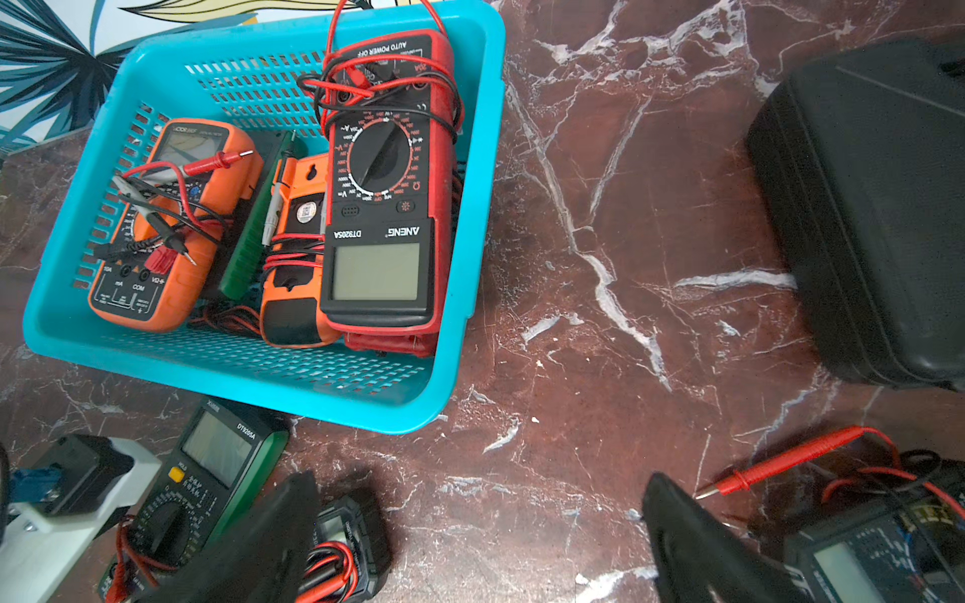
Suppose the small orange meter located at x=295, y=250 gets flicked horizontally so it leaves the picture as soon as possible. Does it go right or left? left
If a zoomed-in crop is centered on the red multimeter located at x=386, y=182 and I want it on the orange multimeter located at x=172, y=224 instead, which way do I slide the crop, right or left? left
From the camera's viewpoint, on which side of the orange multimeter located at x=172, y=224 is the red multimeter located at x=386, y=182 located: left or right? right
